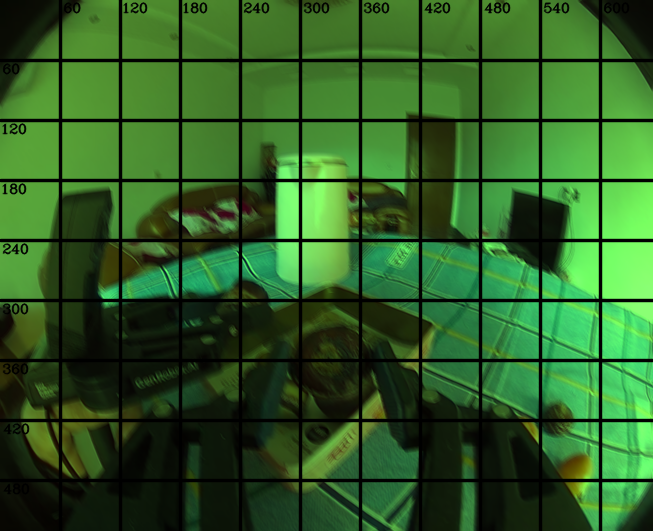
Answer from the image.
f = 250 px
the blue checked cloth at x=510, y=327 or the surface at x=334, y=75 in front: the blue checked cloth at x=510, y=327
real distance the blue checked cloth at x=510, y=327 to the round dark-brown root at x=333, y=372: 1 ft
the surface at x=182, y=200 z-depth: 7 ft
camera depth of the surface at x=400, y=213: 10 ft
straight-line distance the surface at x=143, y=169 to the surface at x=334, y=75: 11 ft
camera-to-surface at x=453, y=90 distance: 10 ft
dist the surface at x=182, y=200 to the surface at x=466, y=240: 13 ft
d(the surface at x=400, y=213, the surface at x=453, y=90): 9 ft
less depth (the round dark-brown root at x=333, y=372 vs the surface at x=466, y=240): the round dark-brown root at x=333, y=372
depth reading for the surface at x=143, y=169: 6 ft
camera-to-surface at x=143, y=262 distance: 4 ft
